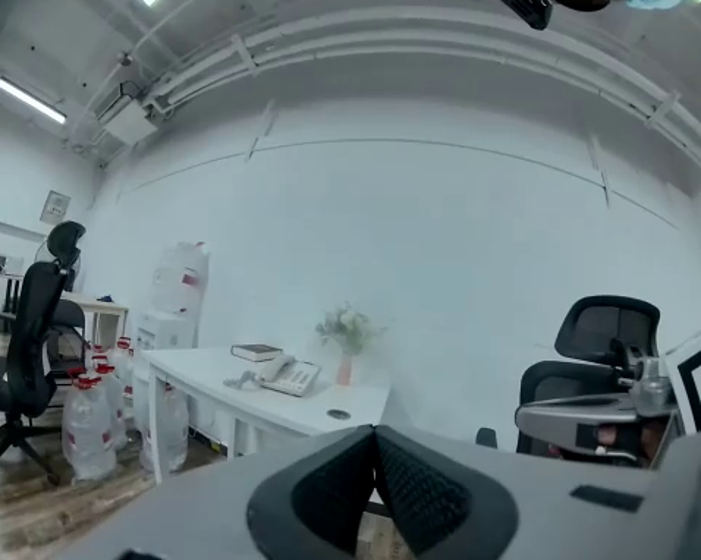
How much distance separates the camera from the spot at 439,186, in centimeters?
It's roughly 110.0 centimeters from the lens.

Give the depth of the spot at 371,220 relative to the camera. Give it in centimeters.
About 115.4 centimeters.

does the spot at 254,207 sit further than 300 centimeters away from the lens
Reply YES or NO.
NO

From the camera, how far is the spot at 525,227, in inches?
Around 36.5 inches.

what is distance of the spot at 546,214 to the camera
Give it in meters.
0.910 meters from the camera.

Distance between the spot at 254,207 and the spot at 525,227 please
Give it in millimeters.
About 1584 millimeters.

